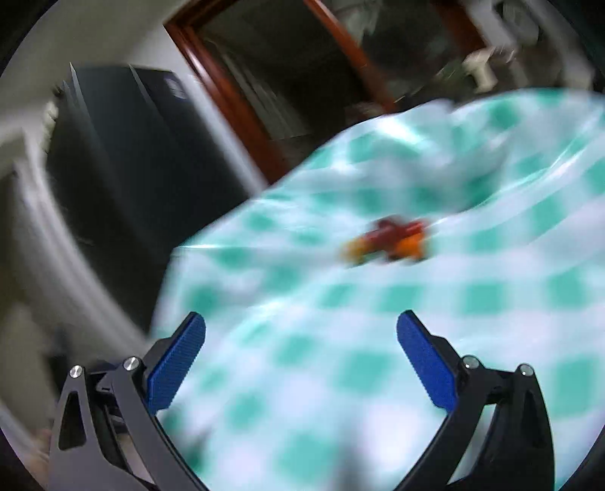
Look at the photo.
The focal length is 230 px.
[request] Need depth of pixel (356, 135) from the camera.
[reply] about 17.7 inches
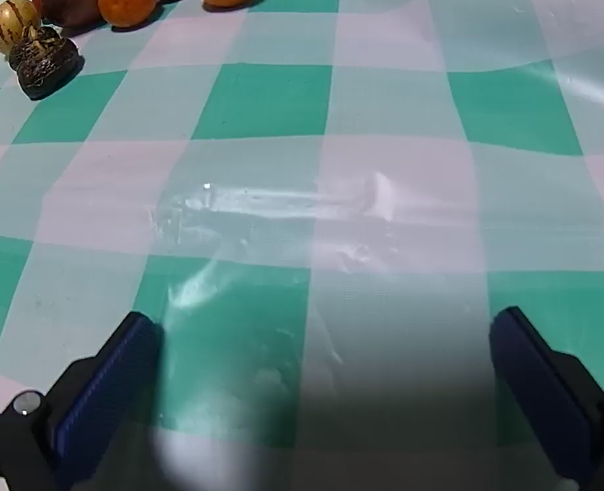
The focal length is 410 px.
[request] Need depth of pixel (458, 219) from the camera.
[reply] about 5.3 inches
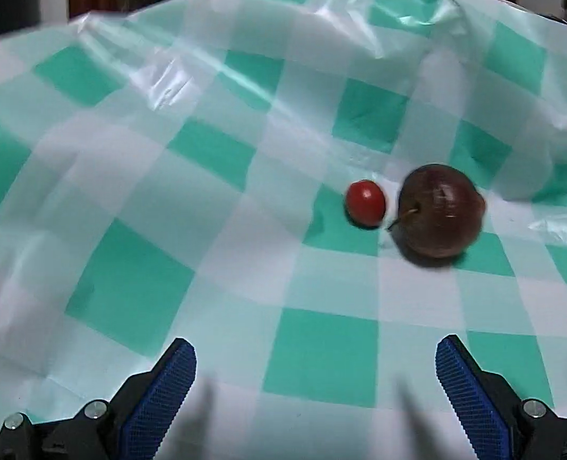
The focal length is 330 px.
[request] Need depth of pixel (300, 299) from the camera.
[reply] about 7.6 inches
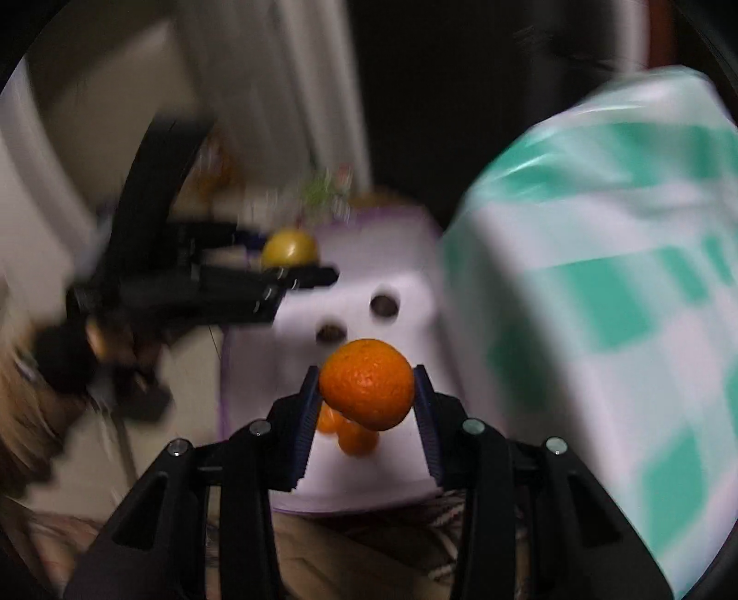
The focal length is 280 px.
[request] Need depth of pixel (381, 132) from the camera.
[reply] about 30.4 inches
